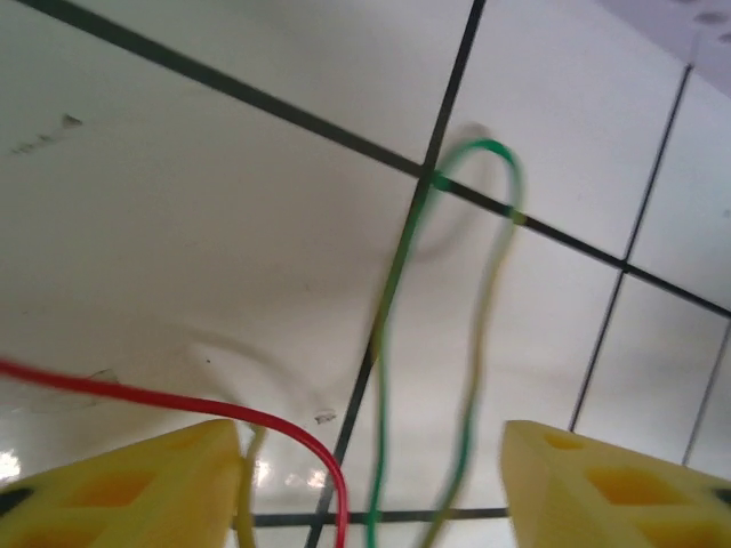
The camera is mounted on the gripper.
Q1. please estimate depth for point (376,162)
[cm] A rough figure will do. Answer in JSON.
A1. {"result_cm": 11}

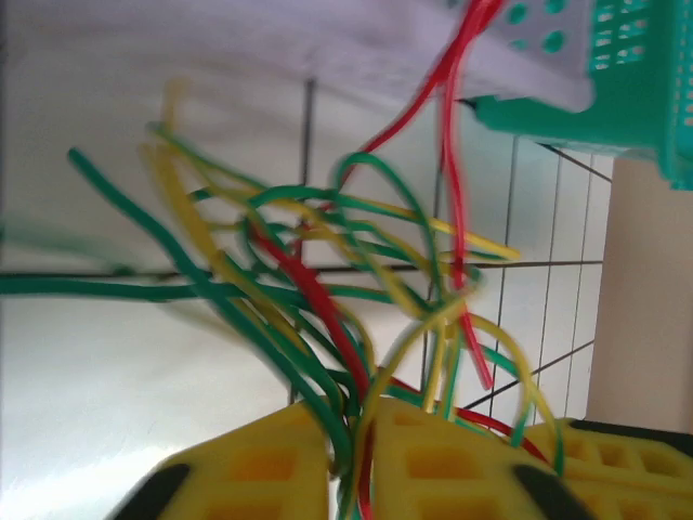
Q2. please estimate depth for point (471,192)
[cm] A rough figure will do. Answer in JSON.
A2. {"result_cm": 27}

